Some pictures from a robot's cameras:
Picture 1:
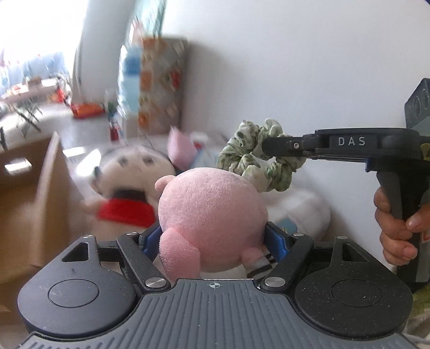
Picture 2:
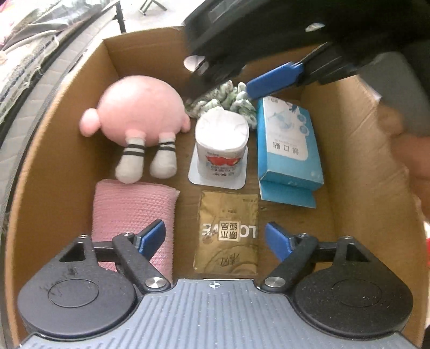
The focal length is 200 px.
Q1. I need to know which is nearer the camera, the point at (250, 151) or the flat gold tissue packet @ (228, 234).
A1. the flat gold tissue packet @ (228, 234)

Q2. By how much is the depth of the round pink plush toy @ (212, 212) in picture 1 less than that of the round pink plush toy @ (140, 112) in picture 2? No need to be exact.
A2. 59 mm

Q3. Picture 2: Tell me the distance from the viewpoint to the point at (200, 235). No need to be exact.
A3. 172 mm

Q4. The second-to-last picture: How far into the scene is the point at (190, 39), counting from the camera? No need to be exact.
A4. 755 mm

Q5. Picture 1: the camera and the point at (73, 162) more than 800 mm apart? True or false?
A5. false

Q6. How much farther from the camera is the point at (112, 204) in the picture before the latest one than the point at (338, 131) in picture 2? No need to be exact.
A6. 59 mm

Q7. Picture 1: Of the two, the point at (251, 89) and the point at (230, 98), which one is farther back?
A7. the point at (230, 98)

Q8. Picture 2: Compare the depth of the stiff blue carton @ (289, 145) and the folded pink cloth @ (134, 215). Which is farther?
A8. the stiff blue carton

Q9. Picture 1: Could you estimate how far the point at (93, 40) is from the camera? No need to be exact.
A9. 1624 mm

